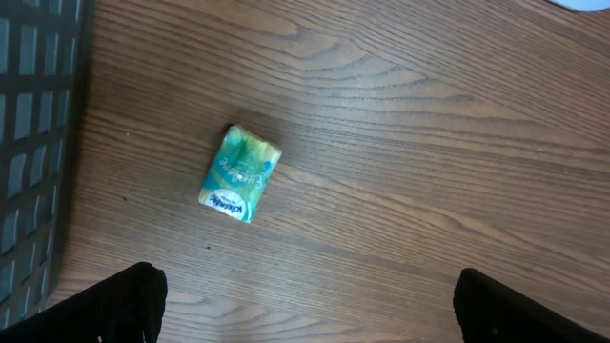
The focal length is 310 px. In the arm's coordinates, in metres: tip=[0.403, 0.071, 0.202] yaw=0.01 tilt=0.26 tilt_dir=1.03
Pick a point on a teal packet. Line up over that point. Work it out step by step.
Teal packet: pixel (246, 158)
Going straight down, the gripper lands at: (276, 163)
Error right in the image: about -0.025 m
Error up in the image: about 0.004 m
Image right, in the arm's axes = (cos(yaw), sin(yaw)) = (cos(0.01), sin(0.01)) = (1.000, 0.010)
Image up, in the arm's axes = (-sin(yaw), cos(yaw)) = (-0.010, 1.000)
Move = error right * image right + error up * image up = -0.025 * (1.000, 0.010) + 0.004 * (-0.010, 1.000) = (-0.025, 0.004) m
Target = tip + move = (0.403, 0.071) + (-0.025, 0.004) = (0.378, 0.075) m
Length of the move = sqrt((-0.025)^2 + 0.004^2) = 0.025 m
Lined up already (within 0.02 m)? 0.025 >= 0.02, so no
